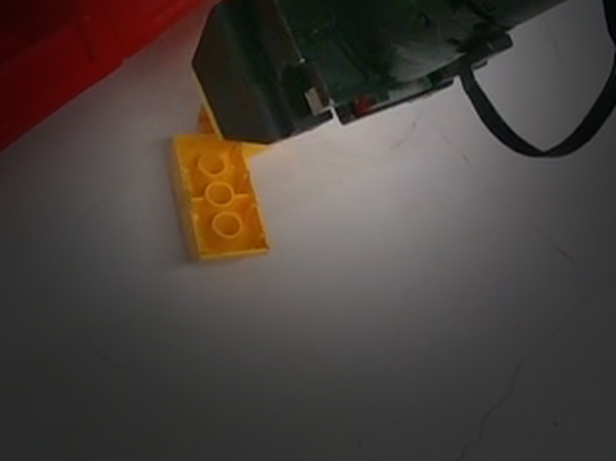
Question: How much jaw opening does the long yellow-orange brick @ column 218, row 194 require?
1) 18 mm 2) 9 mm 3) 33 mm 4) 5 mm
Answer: 3) 33 mm

